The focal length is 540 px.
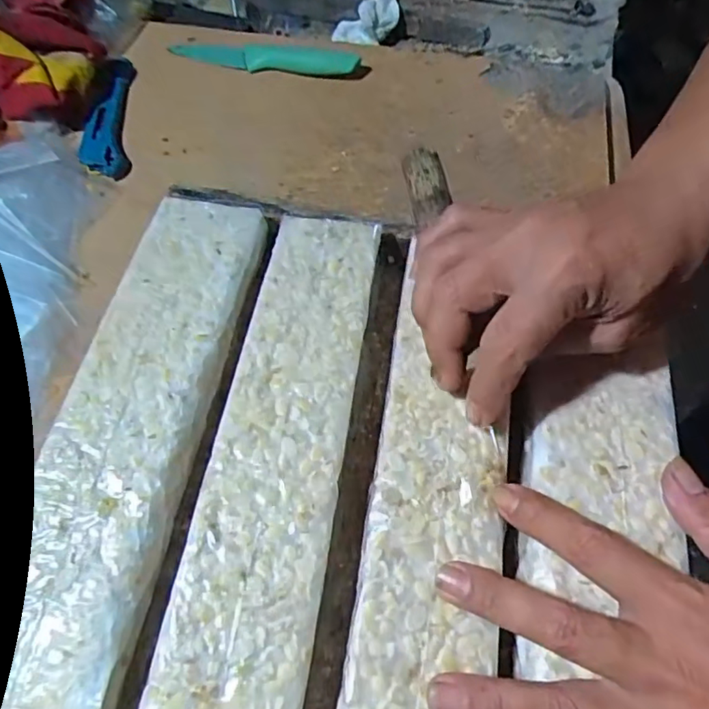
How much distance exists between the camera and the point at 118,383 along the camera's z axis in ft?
0.912

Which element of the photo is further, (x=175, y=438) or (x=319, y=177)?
(x=319, y=177)

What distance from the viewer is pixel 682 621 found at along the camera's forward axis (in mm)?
200

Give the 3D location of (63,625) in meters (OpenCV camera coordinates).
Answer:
(-0.121, 0.112, 0.226)

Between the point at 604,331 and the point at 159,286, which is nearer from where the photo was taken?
the point at 604,331

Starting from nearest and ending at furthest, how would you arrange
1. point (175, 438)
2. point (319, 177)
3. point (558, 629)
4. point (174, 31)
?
point (558, 629) < point (175, 438) < point (319, 177) < point (174, 31)

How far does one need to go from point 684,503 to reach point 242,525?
0.193 meters

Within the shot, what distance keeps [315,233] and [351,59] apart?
9.12 inches

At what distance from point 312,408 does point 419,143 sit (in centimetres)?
27.3

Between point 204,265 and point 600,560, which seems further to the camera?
point 204,265

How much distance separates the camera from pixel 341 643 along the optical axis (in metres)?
0.260

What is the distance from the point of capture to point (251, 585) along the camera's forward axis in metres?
0.235

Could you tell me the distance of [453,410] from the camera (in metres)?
0.276

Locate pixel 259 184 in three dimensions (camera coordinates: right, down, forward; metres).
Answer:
(-0.075, -0.133, 0.427)

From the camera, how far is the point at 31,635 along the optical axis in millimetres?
223

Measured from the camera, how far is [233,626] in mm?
227

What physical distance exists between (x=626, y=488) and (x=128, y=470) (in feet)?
0.770

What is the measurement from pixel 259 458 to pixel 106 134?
329 millimetres

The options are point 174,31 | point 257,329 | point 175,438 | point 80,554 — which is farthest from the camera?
point 174,31

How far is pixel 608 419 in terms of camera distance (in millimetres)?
272

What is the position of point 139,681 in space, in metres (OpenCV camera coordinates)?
(-0.098, 0.149, 0.248)

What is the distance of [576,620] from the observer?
20.6cm

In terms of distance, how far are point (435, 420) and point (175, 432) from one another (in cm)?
12.9
